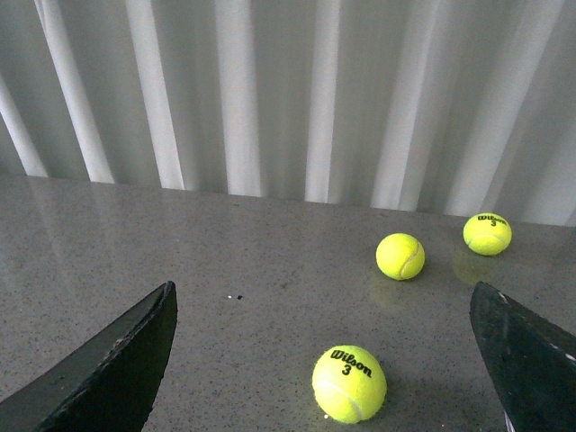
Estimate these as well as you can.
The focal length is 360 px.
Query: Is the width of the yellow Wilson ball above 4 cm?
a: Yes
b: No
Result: a
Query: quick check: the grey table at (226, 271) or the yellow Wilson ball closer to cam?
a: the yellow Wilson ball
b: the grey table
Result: a
